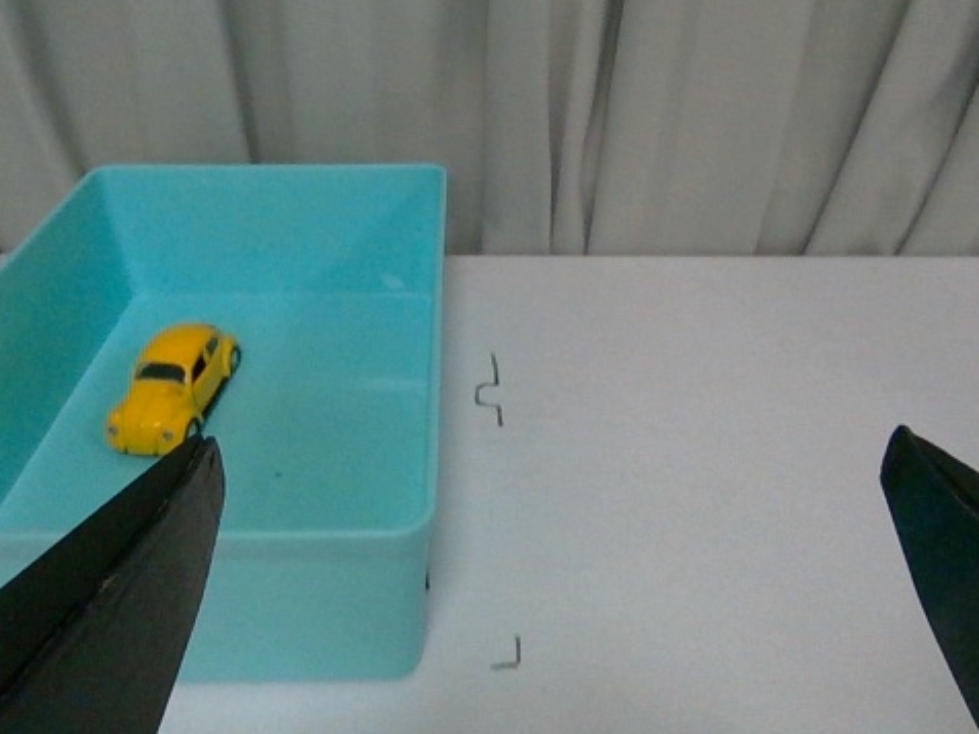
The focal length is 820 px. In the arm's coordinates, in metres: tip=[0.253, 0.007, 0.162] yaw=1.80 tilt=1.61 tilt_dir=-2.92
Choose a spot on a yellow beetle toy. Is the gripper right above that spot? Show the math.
Yellow beetle toy: pixel (173, 387)
Spot straight below the gripper: below the image
Error right in the image ≈ -0.161 m
Error up in the image ≈ 0.284 m
Image right, in the arm's axes = (cos(yaw), sin(yaw)) = (cos(1.80), sin(1.80)) = (-0.227, 0.974)
Image up, in the arm's axes = (-sin(yaw), cos(yaw)) = (-0.974, -0.227)
Move = error right * image right + error up * image up = -0.161 * (-0.227, 0.974) + 0.284 * (-0.974, -0.227) = (-0.240, -0.221) m
Target = tip + move = (0.253, 0.007) + (-0.240, -0.221) = (0.013, -0.214) m
Length of the move = sqrt((-0.240)^2 + (-0.221)^2) = 0.326 m
Lined up (within 0.02 m)? 0.326 >= 0.02, so no
